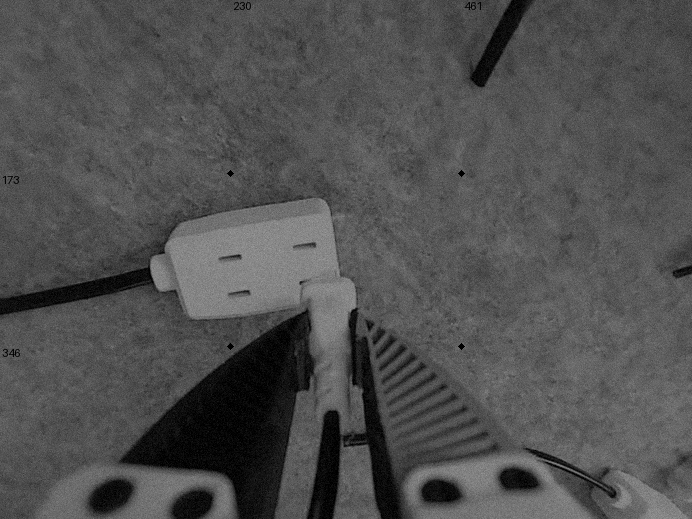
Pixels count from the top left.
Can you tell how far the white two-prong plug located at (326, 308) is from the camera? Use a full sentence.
The picture puts the white two-prong plug located at (326, 308) at a depth of 0.135 m.
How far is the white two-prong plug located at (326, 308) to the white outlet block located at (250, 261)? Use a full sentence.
The white two-prong plug located at (326, 308) and the white outlet block located at (250, 261) sit about 0.027 m from each other.
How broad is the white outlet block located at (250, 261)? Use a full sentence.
The white outlet block located at (250, 261) measures 0.032 m across.
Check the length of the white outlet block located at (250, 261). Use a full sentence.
In the real world, the longest dimension of the white outlet block located at (250, 261) is about 0.056 m.
